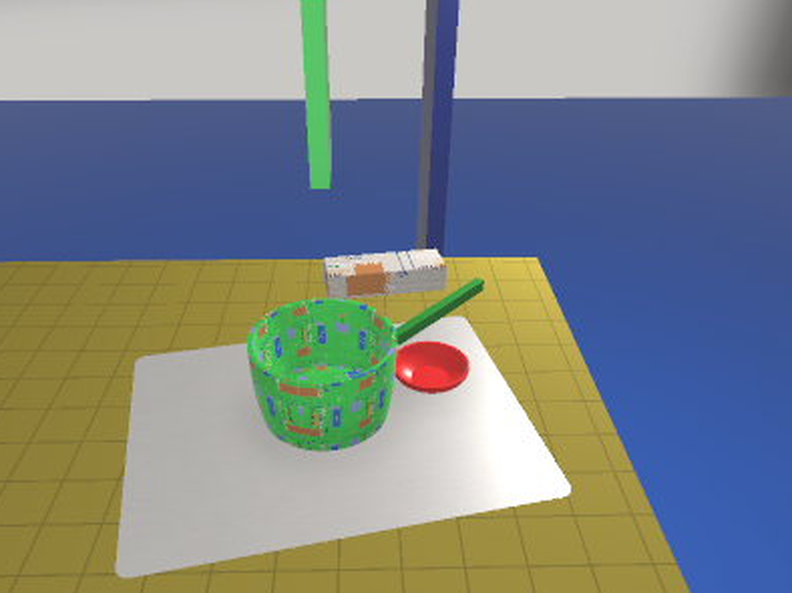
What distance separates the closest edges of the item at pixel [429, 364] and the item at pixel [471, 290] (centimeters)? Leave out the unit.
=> 3
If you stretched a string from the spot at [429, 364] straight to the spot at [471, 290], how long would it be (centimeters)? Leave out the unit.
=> 17
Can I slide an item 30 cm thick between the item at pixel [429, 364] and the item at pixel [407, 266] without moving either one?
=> no
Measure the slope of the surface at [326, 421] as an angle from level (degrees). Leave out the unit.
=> 85
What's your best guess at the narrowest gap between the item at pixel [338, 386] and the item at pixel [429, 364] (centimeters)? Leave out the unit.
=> 1
